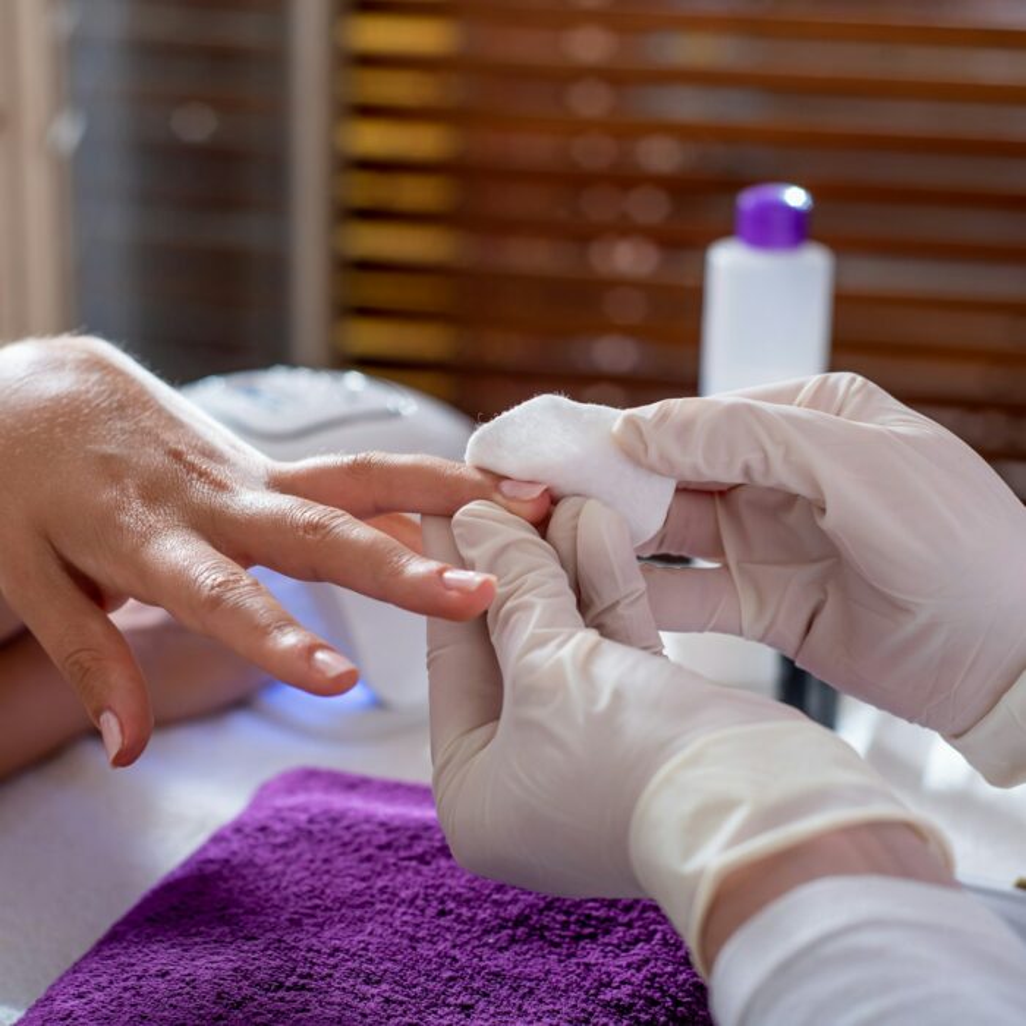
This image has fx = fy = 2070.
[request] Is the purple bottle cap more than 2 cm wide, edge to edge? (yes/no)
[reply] yes
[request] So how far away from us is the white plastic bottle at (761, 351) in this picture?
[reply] about 86.6 cm
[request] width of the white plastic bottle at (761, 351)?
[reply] about 5.2 cm
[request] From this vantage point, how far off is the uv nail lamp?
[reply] about 73.5 cm
